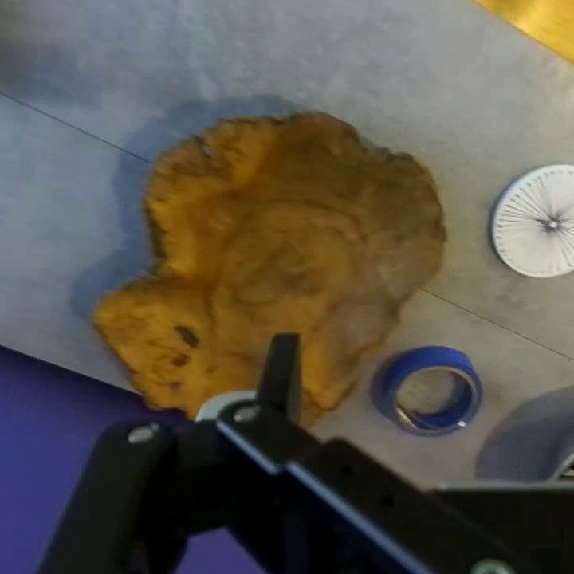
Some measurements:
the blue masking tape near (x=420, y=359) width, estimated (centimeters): 10.7
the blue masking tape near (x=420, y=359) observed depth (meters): 0.560
